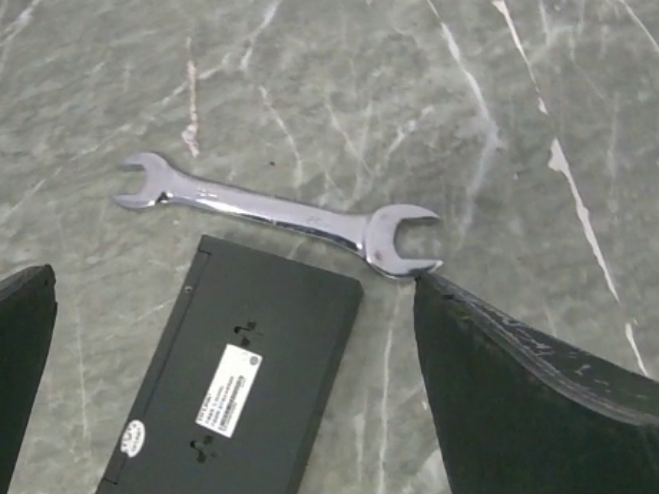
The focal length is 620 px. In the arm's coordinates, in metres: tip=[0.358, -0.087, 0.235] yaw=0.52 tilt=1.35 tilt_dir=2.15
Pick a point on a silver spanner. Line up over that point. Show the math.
Silver spanner: pixel (363, 234)
Going straight down, the gripper lands at: (341, 413)
Error right in the image ≈ 0.020 m
Error up in the image ≈ 0.101 m
Image right, in the arm's axes = (cos(yaw), sin(yaw)) = (cos(0.52), sin(0.52)) = (0.868, 0.497)
Image up, in the arm's axes = (-sin(yaw), cos(yaw)) = (-0.497, 0.868)
Move = error right × image right + error up × image up = 0.020 × (0.868, 0.497) + 0.101 × (-0.497, 0.868) = (-0.033, 0.098) m
Goal = tip + move = (0.358, -0.087) + (-0.033, 0.098) = (0.325, 0.011) m
Distance to move = √((-0.033)² + 0.098²) = 0.103 m
Lined up before the move (within 0.02 m)? 0.103 ≥ 0.02, so no
